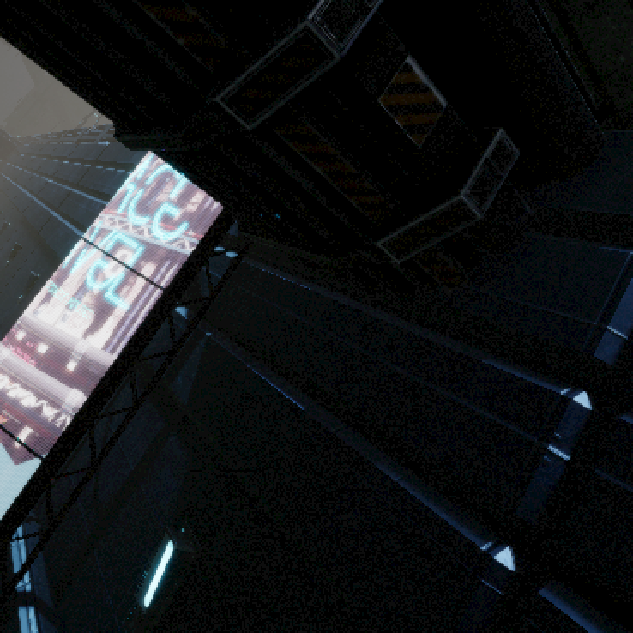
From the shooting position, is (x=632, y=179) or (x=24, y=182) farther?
(x=24, y=182)

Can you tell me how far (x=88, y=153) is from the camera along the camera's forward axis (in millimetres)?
19691

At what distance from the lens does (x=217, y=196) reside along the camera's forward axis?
4.61 m

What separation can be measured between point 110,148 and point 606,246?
16846 mm

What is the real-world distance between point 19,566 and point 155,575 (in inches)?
104

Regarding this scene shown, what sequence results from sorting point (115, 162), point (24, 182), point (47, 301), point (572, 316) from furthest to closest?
point (24, 182) → point (115, 162) → point (47, 301) → point (572, 316)

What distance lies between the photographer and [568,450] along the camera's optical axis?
9.56 ft

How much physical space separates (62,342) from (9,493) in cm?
205

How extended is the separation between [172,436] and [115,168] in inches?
475

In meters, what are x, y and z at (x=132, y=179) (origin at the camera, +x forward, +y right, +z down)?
(12.93, -4.20, -3.24)

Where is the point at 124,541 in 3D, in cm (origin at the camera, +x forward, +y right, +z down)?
(584, -182, 213)

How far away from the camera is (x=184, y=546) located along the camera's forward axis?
4.92 metres

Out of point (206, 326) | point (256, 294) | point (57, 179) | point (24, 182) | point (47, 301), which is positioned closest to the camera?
point (256, 294)

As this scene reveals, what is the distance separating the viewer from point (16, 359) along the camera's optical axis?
12.2 m

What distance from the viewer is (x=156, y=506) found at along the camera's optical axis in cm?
574

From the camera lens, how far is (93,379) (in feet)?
28.3

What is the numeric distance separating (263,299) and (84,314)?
13.2ft

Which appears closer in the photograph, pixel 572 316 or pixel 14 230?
pixel 572 316

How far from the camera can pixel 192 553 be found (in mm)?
4958

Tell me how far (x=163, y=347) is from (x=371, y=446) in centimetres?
381

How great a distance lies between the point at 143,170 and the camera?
43.4 ft

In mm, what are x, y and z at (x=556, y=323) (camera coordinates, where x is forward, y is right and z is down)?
(3229, 1465, 36)

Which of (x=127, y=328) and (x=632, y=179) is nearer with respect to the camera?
(x=632, y=179)
